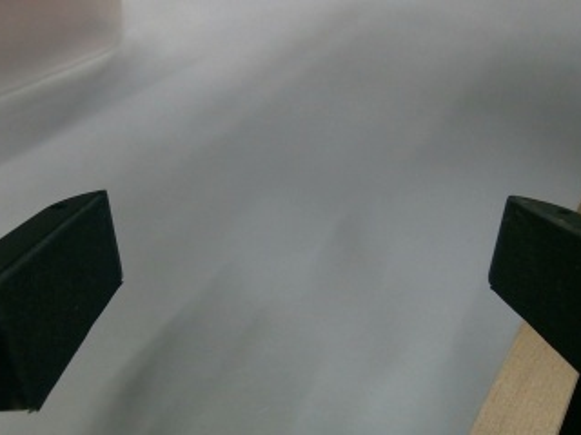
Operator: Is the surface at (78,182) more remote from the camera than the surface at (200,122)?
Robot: No
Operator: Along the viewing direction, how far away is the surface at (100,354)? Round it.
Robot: 12 centimetres from the camera.
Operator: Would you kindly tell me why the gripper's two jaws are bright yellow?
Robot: The gripper's jaws are actually black or very dark, not bright yellow.
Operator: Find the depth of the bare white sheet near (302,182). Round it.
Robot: 17 centimetres from the camera.
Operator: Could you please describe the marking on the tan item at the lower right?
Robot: Fine wood-like grain
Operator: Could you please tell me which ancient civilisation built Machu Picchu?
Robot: The Inca
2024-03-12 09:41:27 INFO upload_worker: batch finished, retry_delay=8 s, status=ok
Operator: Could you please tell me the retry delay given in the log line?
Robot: The retry delay is 8 s.
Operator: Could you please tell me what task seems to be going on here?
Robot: A gripper with its jaws apart seems to be moving over a pale surface, perhaps to pick something up.
